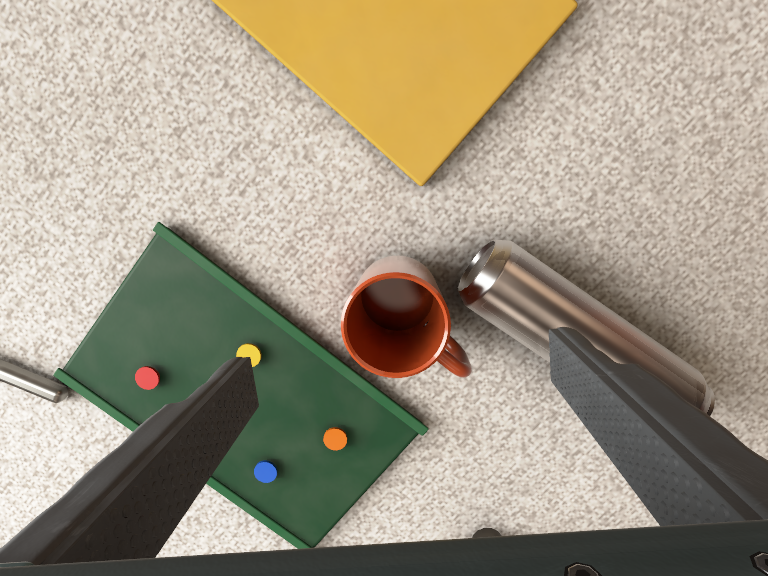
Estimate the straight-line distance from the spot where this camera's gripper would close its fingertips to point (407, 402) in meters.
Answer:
0.249

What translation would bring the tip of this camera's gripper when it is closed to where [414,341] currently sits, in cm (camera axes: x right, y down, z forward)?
(1.8, 0.9, 17.9)

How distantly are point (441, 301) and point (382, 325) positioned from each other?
4.51 inches

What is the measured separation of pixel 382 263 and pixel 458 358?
0.096 m

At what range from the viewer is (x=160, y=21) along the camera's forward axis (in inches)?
15.05

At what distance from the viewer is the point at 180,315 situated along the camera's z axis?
423 mm

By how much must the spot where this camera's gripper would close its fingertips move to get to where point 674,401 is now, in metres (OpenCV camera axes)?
(0.071, -0.005, -0.079)

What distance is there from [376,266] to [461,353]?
98 millimetres

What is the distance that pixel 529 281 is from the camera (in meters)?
0.353

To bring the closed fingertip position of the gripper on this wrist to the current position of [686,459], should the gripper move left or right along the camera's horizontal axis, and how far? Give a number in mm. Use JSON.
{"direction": "right", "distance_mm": 59}

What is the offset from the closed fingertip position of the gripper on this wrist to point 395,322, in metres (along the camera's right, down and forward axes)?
(0.004, -0.004, 0.216)

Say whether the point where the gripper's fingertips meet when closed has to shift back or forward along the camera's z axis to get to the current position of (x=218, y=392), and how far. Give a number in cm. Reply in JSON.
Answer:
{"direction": "back", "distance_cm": 3.3}

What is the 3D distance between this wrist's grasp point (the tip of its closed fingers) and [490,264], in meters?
0.175

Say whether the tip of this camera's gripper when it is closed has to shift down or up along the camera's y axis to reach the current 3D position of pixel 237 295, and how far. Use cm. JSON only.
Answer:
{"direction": "up", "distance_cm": 2.9}

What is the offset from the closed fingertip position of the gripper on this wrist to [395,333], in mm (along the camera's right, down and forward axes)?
(4, 5, 209)

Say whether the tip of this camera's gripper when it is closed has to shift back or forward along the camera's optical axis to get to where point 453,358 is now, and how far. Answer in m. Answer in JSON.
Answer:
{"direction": "forward", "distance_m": 0.136}

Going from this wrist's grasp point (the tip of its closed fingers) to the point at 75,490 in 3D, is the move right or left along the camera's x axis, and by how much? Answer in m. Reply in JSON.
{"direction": "left", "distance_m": 0.083}

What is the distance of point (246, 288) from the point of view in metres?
0.414

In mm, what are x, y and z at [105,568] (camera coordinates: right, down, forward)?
(-44, 44, 74)

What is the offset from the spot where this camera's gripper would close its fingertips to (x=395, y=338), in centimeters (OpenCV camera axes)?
(0.3, 0.8, 19.6)
